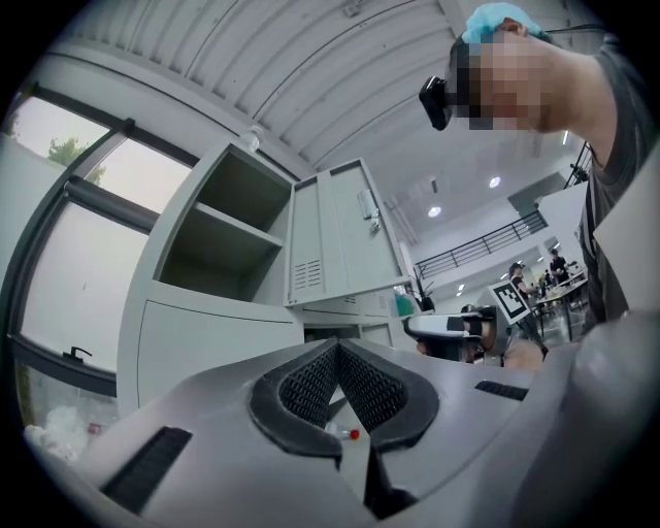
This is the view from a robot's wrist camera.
Q: the depth at pixel (350, 169)? Roughly is fine.
A: Roughly 448 mm
Q: Is pixel (233, 176) more distant from the camera than 300 mm?
A: Yes
Q: Which is closer to the camera if you compare pixel (351, 206) and pixel (443, 364)?
A: Pixel (443, 364)
Q: does pixel (257, 370) sit further than 93 mm away from the lens
A: No
Q: Which is at a greater distance from the camera, pixel (224, 141) or pixel (463, 267)?
A: Pixel (463, 267)
Q: what's the real distance pixel (350, 169) to pixel (233, 176)
Roughly is fine.
A: Roughly 378 mm
Q: Find the distance between pixel (224, 141) and pixel (257, 370). Roughly is fine.
A: Roughly 535 mm
